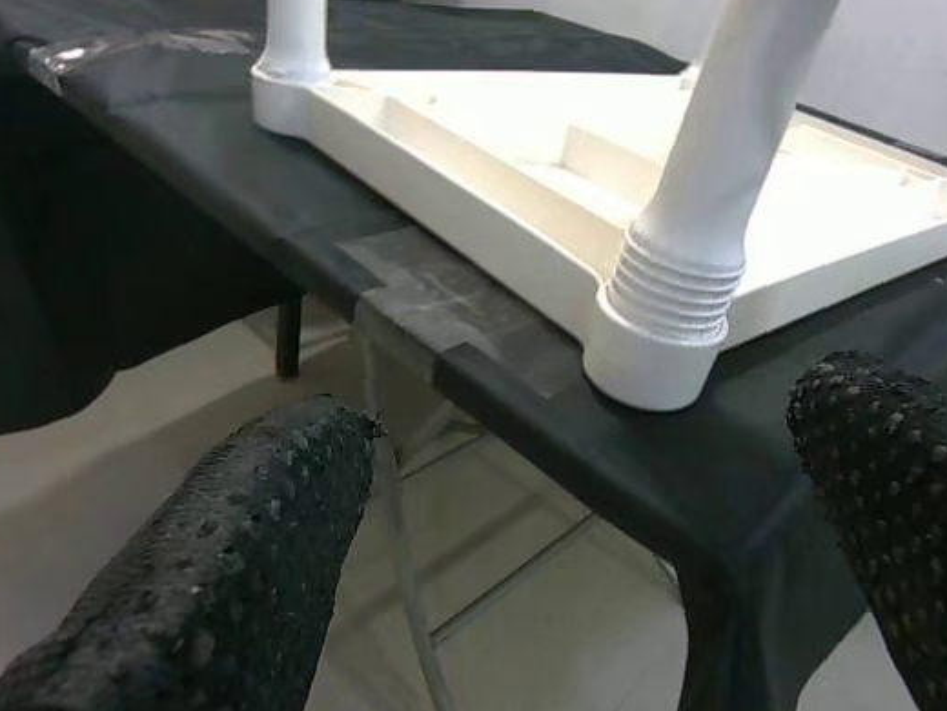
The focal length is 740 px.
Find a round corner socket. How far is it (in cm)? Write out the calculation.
Pixel: (649, 372)
Opposite edges: (586, 338), (709, 373)
Apparent span = sqrt((709 - 586)^2 + (373 - 338)^2) = 128 px
True span: about 5.1 cm
Distance from the camera = focal length * true span / apparent span = 740 * 5.1 / 128 = 29.5 cm
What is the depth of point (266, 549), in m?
0.068
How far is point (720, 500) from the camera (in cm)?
25.1
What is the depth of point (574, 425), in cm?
27.6
